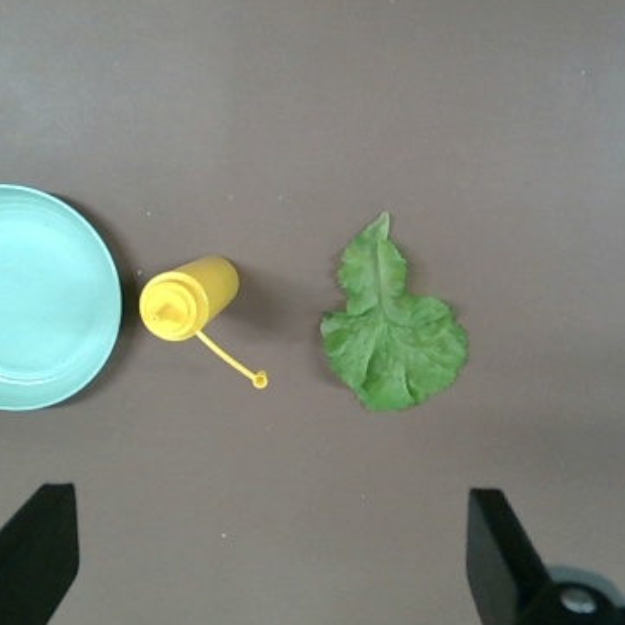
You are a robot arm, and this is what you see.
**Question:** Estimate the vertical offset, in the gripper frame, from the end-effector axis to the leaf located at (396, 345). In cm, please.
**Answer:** 6.1 centimeters down

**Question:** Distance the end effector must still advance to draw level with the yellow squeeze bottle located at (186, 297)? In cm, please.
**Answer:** 28.0 centimeters

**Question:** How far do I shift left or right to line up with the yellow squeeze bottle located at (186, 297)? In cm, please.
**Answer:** 7.6 centimeters left

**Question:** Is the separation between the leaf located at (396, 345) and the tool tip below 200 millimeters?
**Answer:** Nope

